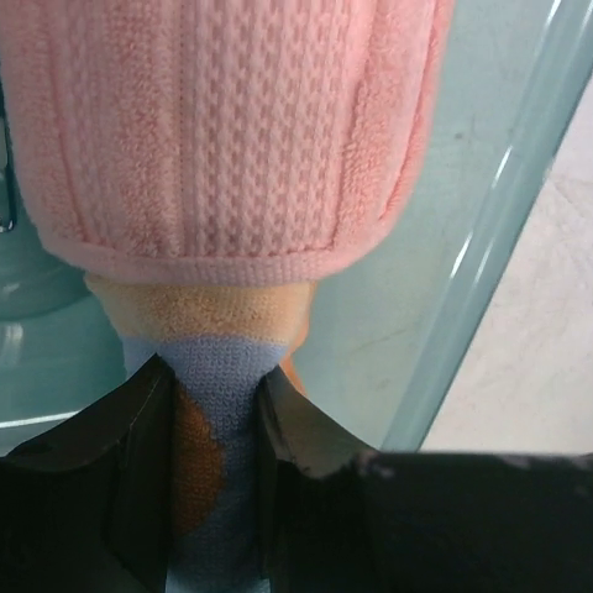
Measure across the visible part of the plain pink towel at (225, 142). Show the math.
Real size: about 9.4 cm
Edges: (12, 142), (425, 142)
Apparent size = 425 - 12 = 413 px
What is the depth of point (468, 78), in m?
0.18
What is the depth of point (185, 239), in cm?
10.5
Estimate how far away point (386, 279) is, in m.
0.22
